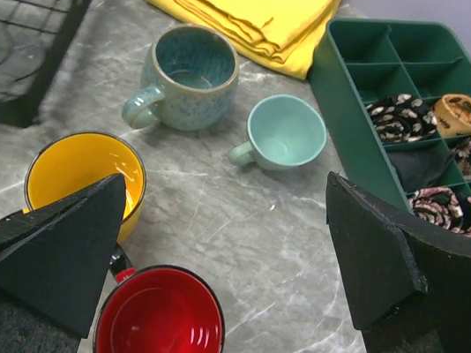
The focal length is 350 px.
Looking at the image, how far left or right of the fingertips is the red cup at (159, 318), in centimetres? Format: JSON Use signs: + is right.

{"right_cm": -6.3}

